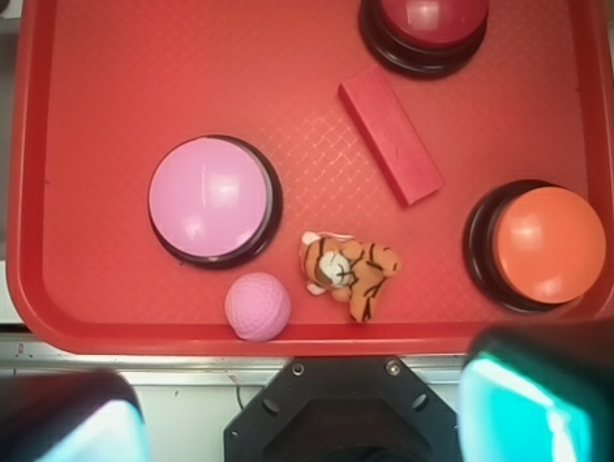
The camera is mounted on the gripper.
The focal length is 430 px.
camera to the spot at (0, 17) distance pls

Approx. 0.309 m

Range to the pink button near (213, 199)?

Approx. 0.253 m

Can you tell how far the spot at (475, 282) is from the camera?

Approx. 0.277 m

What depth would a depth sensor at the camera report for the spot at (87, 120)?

Approx. 0.290 m

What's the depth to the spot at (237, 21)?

Approx. 0.297 m

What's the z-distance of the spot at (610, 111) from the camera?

Approx. 0.280 m

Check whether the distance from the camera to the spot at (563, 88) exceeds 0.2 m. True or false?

True

